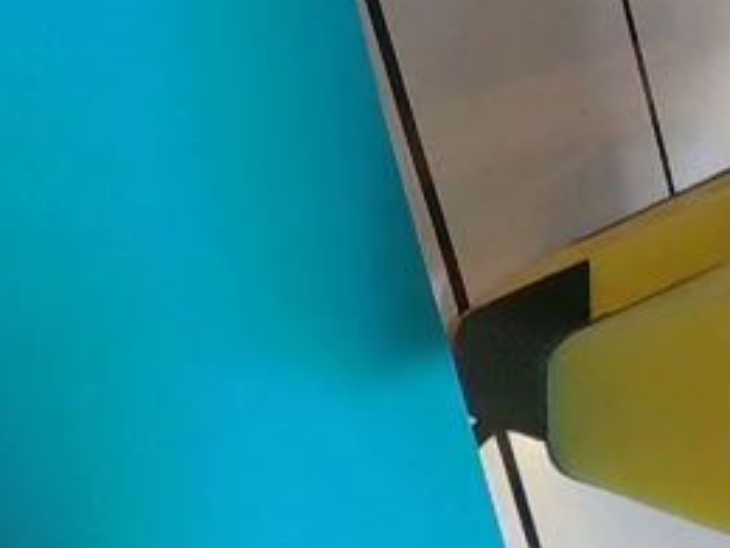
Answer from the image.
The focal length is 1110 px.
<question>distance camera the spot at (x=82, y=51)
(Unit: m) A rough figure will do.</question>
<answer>0.11m.</answer>
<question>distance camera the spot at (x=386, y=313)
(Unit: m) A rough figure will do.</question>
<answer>0.15m.</answer>
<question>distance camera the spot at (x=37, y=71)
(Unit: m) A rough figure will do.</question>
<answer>0.11m.</answer>
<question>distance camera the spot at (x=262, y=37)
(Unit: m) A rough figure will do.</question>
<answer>0.14m.</answer>
